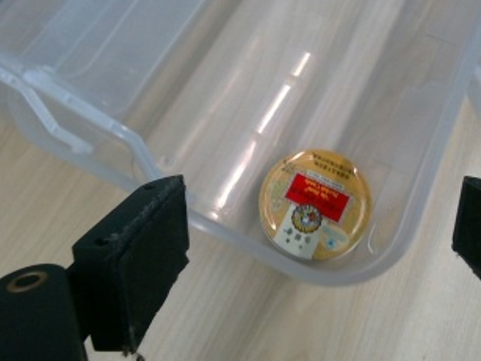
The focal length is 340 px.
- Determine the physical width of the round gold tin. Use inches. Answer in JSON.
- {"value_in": 2.7}
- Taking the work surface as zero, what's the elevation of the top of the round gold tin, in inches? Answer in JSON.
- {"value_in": 1.2}
